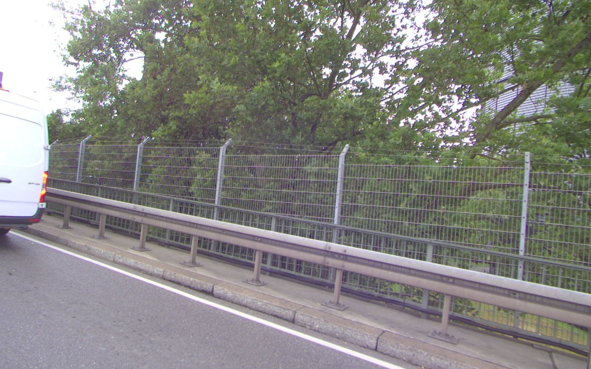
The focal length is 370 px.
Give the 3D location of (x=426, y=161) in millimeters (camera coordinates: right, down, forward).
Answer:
(2405, -410, 6932)

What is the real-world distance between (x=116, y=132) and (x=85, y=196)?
493cm

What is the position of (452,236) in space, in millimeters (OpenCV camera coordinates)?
(2579, 829, 6221)

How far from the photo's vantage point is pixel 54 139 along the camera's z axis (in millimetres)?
6376

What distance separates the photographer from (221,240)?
5791 millimetres

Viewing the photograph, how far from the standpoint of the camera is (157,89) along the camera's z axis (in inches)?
474

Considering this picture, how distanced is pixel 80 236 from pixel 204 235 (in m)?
3.29

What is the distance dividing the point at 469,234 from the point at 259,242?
331cm

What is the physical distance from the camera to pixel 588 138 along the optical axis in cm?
707

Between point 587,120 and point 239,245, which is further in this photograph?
point 587,120

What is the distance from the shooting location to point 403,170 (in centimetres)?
651

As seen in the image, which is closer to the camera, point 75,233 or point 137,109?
point 75,233

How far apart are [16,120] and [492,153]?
8.46 meters

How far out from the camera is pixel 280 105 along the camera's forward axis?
786cm

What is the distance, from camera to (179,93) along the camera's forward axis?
38.9 feet

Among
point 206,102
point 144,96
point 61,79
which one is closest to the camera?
point 206,102

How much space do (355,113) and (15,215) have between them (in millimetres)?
6182

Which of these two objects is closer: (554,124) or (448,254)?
(448,254)

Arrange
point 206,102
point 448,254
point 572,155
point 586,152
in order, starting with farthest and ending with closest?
point 206,102 > point 586,152 > point 572,155 > point 448,254

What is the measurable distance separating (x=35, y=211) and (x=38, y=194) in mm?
295

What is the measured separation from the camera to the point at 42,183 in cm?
617

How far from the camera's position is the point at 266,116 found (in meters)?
8.14

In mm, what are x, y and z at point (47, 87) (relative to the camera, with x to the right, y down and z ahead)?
(-13518, -5089, 19762)
